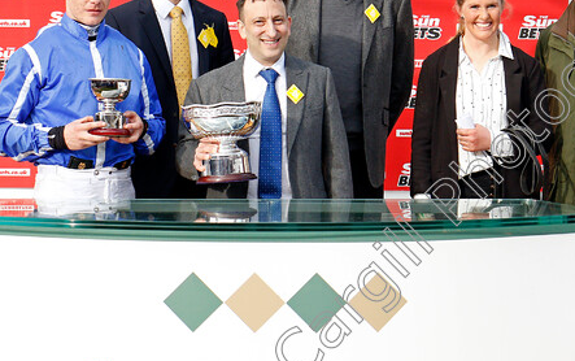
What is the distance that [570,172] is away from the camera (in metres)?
4.90

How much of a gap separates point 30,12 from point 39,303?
3.06 metres

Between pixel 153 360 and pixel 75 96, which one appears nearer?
pixel 153 360

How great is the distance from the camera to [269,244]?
11.4ft

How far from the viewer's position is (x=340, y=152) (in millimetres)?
4799

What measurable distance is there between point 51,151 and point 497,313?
1.93 meters

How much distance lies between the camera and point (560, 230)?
3707 mm

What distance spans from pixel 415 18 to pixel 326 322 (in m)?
3.16

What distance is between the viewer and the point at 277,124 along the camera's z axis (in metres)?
4.74

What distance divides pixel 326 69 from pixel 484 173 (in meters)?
0.81

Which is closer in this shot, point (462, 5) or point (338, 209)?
point (338, 209)

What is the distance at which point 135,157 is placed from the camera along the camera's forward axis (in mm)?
5047

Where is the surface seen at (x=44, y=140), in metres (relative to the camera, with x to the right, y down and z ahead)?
(-0.96, -0.16, 4.46)

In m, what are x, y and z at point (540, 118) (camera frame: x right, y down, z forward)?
(1.09, -0.27, 4.85)

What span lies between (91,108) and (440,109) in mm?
1496

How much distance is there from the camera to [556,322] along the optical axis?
370 centimetres

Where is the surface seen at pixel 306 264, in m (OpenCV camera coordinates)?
(0.06, 0.26, 3.50)

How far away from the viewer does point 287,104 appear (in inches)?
186

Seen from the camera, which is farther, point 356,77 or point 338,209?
point 356,77

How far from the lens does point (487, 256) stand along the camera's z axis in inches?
142

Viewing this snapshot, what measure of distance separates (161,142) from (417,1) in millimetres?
1919
